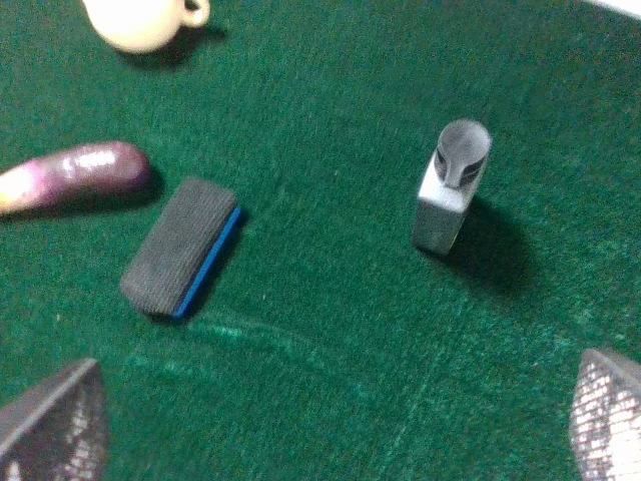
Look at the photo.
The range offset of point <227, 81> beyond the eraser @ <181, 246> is 3.0 inches.
